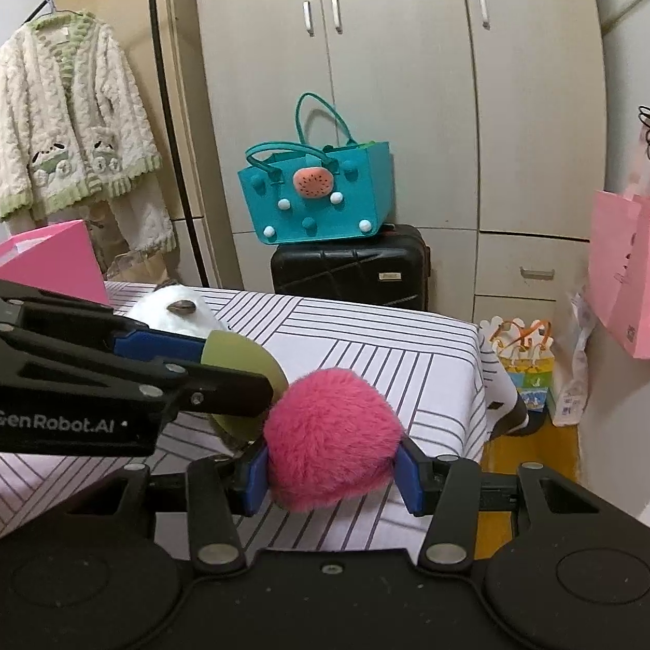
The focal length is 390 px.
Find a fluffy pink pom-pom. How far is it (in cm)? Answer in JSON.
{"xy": [332, 435], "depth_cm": 13.4}
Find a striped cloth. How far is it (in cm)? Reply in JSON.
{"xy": [433, 367], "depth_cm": 24.4}
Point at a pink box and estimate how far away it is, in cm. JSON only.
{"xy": [56, 259], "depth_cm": 28.1}
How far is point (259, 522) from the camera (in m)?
0.161
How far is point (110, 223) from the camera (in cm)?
120.3
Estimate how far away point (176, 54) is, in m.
0.848
